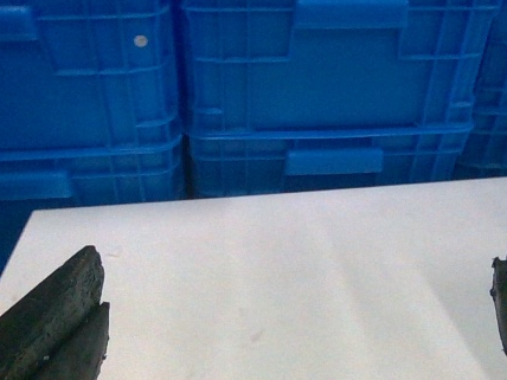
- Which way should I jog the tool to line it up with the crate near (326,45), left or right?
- right
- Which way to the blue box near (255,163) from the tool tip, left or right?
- left
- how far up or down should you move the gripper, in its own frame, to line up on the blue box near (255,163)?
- 19.7 centimeters down
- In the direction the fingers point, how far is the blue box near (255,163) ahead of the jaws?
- 36.4 centimeters
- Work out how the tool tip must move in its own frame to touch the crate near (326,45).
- 5.7 centimeters right, 7.0 centimeters down, 37.2 centimeters forward
